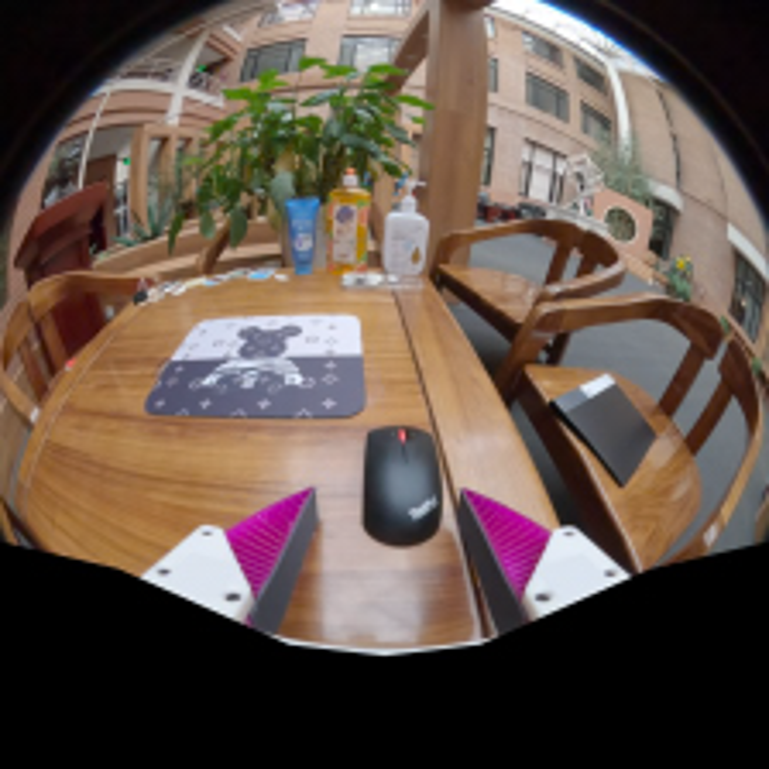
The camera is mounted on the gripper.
> How wide is the dark mouse, so I know how far to open the claw? Answer in cm.
5.2
> Is the dark mouse or is the large potted plant at (x=269, y=149) the farther one from the camera?
large potted plant
